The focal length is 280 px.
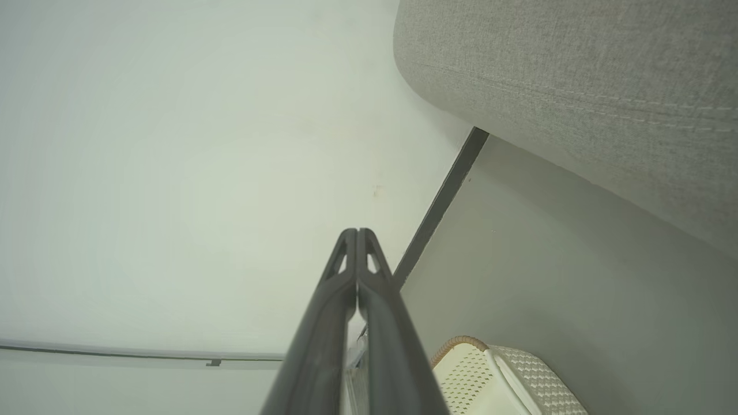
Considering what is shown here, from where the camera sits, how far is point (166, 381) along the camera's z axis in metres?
0.726

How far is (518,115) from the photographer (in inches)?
8.40

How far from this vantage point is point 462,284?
653mm

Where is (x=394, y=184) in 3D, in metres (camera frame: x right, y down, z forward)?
(0.059, -0.103, 0.661)

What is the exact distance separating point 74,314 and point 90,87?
0.588 metres

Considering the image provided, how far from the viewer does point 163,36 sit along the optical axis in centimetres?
41.1

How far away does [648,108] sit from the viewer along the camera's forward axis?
0.396 ft

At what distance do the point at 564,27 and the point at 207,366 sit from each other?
102.3cm

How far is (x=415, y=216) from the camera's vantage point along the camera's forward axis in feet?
2.399

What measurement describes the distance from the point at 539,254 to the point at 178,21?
708 millimetres

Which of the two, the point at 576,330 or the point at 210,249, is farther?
the point at 210,249

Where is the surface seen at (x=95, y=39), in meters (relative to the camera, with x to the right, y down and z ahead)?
(-0.419, -0.287, 0.391)

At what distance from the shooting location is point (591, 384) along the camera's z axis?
1.255ft

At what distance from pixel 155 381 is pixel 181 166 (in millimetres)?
608

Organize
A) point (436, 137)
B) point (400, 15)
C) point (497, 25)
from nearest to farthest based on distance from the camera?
point (497, 25), point (400, 15), point (436, 137)

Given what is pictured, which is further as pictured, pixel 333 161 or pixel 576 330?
pixel 333 161

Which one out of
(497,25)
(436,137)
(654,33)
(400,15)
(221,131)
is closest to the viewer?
(654,33)

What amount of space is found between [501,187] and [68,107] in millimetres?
816

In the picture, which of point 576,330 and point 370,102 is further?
point 370,102

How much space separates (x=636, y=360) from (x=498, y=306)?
0.231 m

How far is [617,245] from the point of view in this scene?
0.388 m

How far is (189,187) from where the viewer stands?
556 millimetres

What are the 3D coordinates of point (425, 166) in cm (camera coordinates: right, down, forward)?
(12.9, -14.4, 65.1)
